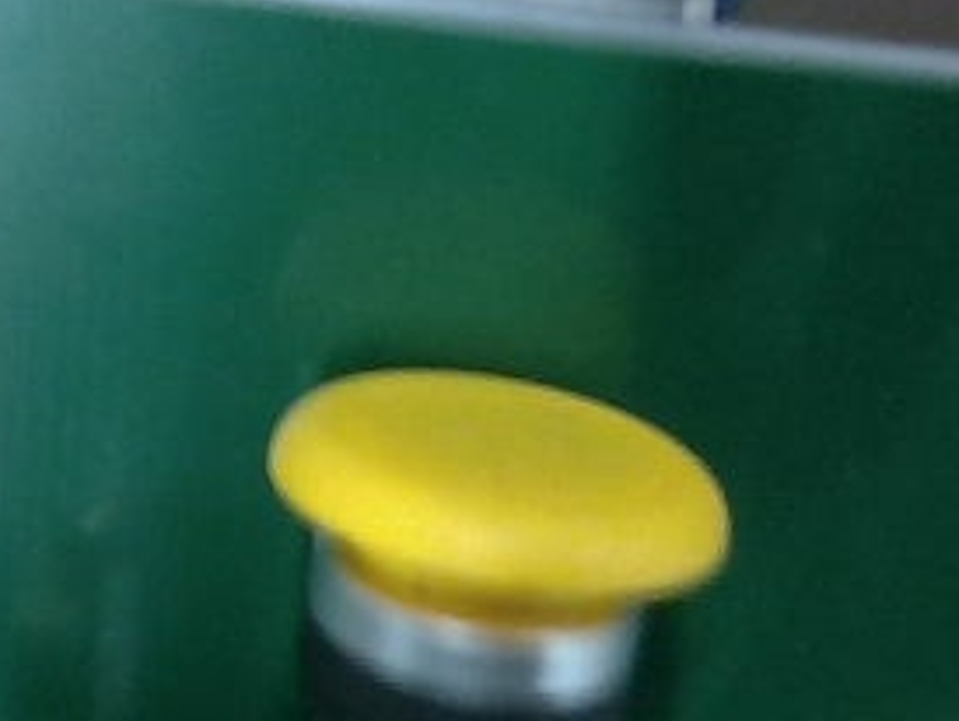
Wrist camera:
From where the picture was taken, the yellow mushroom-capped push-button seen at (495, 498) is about 136 millimeters away.
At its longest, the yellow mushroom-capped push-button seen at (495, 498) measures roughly 40 millimeters.
